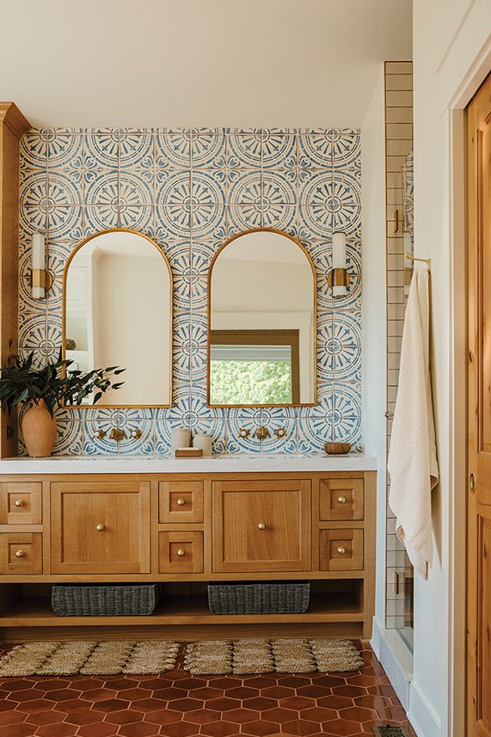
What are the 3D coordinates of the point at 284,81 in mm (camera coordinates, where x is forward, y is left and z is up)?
(3794, -188, 1394)

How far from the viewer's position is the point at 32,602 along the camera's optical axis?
4039 mm

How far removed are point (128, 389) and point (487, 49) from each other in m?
2.76

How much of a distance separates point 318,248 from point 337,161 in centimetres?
51

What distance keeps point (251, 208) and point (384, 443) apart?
5.25 ft

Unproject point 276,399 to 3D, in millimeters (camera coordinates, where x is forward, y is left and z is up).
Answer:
(4314, -173, -174)

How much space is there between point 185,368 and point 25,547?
1.29 meters

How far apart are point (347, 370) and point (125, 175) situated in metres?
1.68

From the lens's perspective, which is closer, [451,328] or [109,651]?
[451,328]

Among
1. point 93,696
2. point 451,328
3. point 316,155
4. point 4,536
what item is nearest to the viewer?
point 451,328

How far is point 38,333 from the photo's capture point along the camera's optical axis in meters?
4.33

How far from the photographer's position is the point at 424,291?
2.64 m

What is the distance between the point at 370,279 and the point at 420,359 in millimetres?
1560

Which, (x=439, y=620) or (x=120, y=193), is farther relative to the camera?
(x=120, y=193)

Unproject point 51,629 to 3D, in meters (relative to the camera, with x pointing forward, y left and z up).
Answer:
(3.85, 0.98, -1.32)

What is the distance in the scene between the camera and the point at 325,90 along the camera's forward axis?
391cm

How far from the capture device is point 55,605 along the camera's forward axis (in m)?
3.74

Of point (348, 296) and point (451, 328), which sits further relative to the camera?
point (348, 296)

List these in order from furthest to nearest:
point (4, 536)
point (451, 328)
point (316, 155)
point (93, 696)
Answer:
1. point (316, 155)
2. point (4, 536)
3. point (93, 696)
4. point (451, 328)

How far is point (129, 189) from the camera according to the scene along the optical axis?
4.40 m

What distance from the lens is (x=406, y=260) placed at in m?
3.52

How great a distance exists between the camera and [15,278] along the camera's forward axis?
4295 millimetres

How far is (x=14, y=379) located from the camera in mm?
3880
